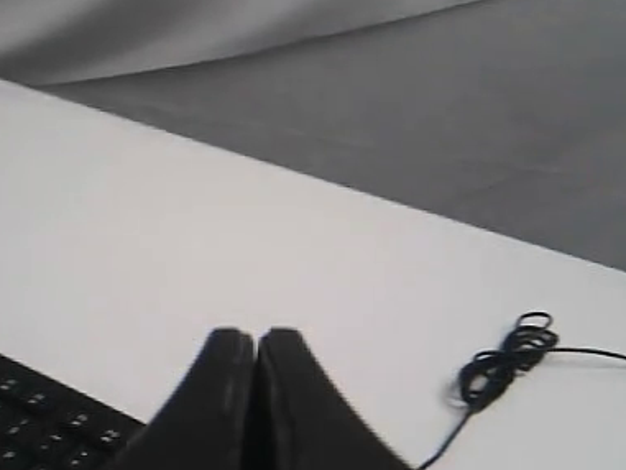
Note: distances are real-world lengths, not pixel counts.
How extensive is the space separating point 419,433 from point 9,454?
223mm

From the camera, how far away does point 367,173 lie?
1274 millimetres

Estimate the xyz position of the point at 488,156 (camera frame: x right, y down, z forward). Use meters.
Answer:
(0.250, -0.112, 1.182)

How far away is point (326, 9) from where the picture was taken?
1.16 metres

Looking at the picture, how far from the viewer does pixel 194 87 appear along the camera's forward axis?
133.6 centimetres

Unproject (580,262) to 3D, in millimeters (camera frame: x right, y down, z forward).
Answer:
(215, 21, 681)

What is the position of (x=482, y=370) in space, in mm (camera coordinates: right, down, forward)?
(102, 82, 510)

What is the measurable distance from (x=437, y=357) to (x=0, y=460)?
0.916ft

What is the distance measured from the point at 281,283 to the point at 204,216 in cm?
11.2

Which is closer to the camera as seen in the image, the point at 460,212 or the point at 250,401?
the point at 250,401

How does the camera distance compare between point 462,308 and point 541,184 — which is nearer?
point 462,308

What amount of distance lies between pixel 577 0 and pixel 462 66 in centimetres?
16.7

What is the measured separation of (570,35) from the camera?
3.502 ft

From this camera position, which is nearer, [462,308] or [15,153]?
[462,308]

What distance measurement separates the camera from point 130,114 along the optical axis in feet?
4.66

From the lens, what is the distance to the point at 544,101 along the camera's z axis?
43.97 inches

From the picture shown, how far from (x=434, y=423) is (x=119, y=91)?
1.07 m

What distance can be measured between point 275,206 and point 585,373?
27.8 cm

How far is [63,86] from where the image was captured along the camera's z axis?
144.7cm

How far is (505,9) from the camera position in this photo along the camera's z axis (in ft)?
3.55

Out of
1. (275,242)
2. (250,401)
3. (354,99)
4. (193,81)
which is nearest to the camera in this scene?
(250,401)

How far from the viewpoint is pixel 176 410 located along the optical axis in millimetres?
90

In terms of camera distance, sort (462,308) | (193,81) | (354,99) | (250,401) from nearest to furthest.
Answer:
(250,401)
(462,308)
(354,99)
(193,81)
